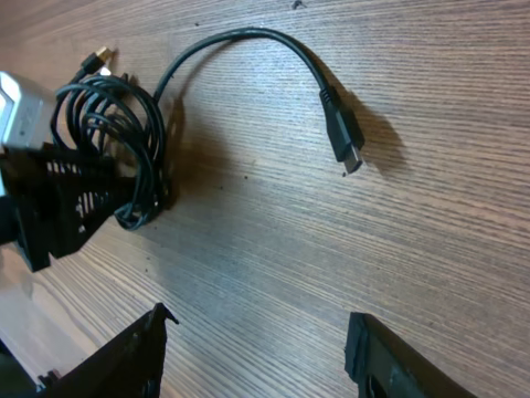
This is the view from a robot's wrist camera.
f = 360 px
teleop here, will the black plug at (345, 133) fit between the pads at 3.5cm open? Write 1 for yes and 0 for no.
1
